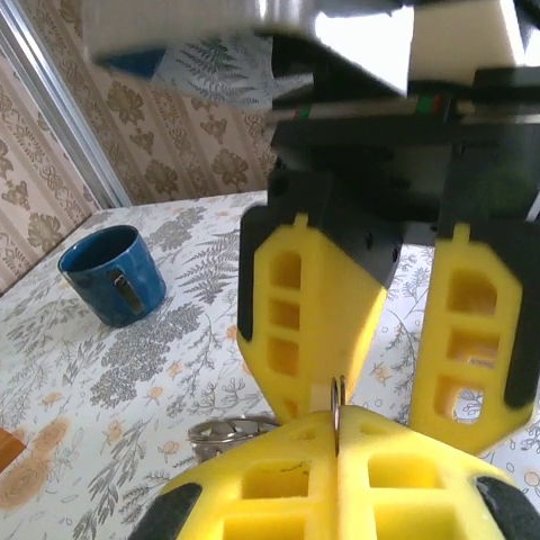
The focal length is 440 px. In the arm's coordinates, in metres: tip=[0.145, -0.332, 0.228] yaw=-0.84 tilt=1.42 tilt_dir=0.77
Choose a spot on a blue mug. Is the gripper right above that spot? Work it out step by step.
Blue mug: pixel (113, 273)
Where the gripper would land: below the picture
Error right in the picture ≈ -0.261 m
Error up in the picture ≈ 0.307 m
Picture right, in the arm's axes = (cos(yaw), sin(yaw)) = (cos(-0.84), sin(-0.84)) = (0.667, -0.745)
Picture up, in the arm's axes = (-sin(yaw), cos(yaw)) = (0.745, 0.667)
Move = error right · picture right + error up · picture up = -0.261 · (0.667, -0.745) + 0.307 · (0.745, 0.667) = (0.055, 0.399) m
Target = tip + move = (0.145, -0.332) + (0.055, 0.399) = (0.200, 0.067) m
Distance to move = √(0.055² + 0.399²) = 0.403 m
Lined up (within 0.02 m)? 0.403 ≥ 0.02, so no
